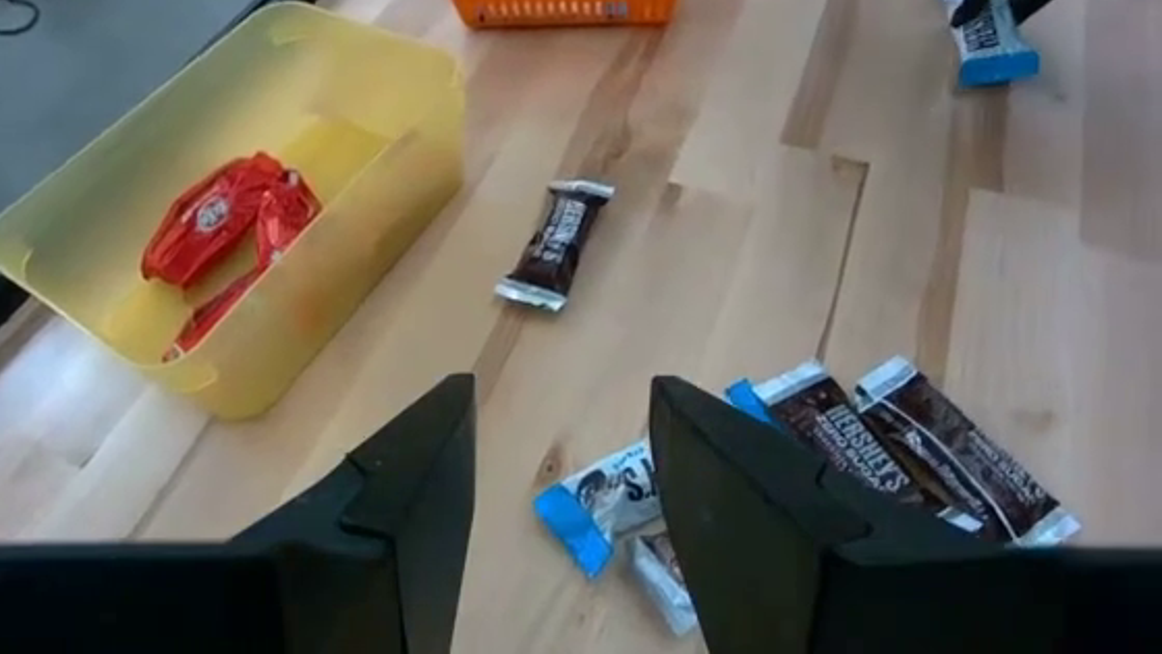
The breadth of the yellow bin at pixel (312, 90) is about 14 cm.
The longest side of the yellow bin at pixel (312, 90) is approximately 20 cm.
